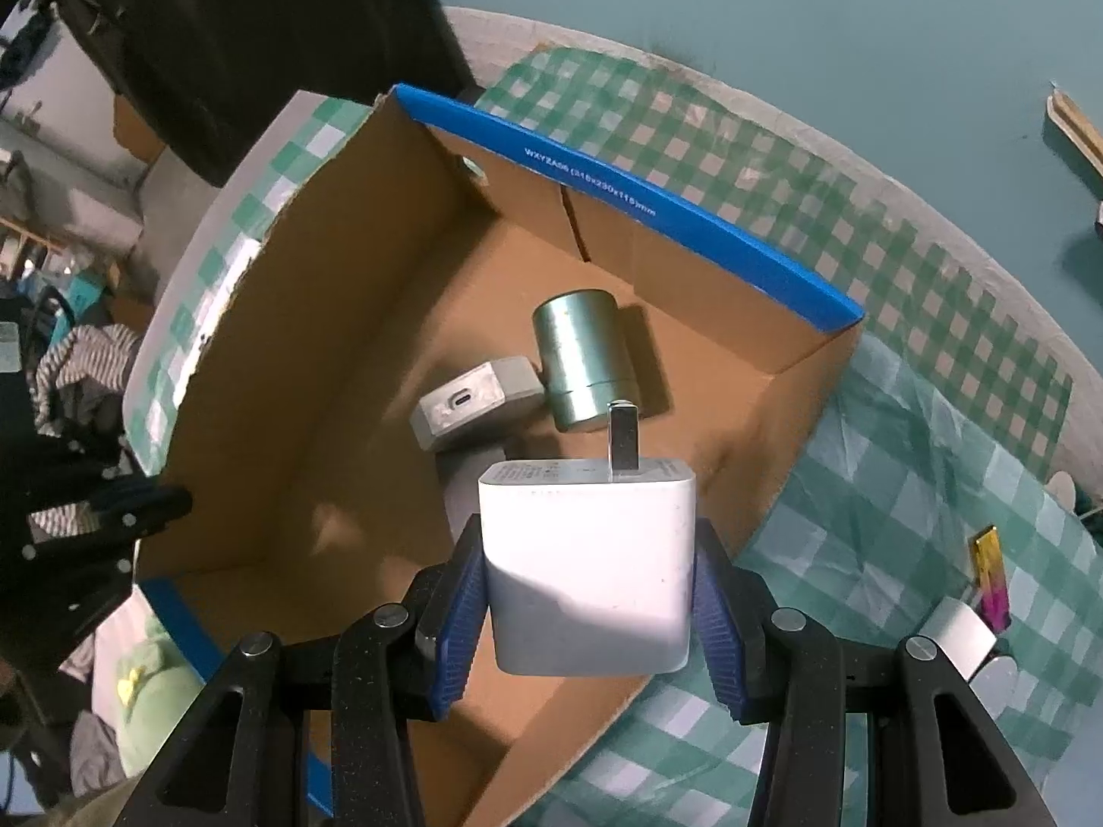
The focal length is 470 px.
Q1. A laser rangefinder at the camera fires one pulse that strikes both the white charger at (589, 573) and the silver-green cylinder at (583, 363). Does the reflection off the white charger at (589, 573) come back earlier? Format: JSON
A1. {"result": "yes"}

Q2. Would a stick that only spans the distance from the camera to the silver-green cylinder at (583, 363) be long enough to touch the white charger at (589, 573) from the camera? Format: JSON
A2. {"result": "yes"}

